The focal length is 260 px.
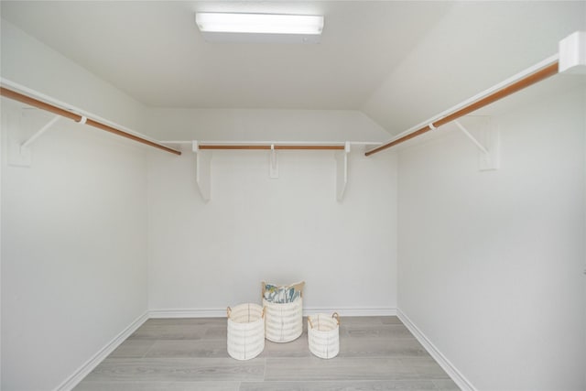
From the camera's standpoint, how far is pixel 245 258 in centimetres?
249

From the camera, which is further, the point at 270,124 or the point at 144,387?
the point at 270,124

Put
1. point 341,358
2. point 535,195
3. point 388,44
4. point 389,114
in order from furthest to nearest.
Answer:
point 389,114
point 341,358
point 388,44
point 535,195

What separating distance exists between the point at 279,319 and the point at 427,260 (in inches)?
49.5

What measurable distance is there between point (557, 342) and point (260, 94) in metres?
2.27

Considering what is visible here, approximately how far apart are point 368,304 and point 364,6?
2431 millimetres

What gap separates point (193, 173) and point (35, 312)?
1.43 m

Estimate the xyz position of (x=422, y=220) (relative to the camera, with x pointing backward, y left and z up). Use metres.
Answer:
(-2.09, -1.06, -0.20)

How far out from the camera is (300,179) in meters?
2.50

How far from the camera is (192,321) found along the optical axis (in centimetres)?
240

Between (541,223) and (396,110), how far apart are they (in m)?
1.26

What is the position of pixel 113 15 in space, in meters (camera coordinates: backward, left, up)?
(-1.18, 0.83, 0.83)

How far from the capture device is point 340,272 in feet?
8.32

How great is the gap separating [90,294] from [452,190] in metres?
2.54

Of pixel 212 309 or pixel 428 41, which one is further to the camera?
pixel 212 309

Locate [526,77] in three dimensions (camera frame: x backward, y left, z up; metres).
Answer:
(-0.83, -0.76, 0.38)

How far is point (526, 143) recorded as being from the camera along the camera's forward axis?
3.98 feet

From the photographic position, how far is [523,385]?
1.22 meters

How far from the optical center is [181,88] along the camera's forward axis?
199 cm

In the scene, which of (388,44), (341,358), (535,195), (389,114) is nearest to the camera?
(535,195)

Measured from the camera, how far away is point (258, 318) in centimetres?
224

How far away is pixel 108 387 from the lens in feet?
5.21

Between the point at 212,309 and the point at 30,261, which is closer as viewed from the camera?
the point at 30,261
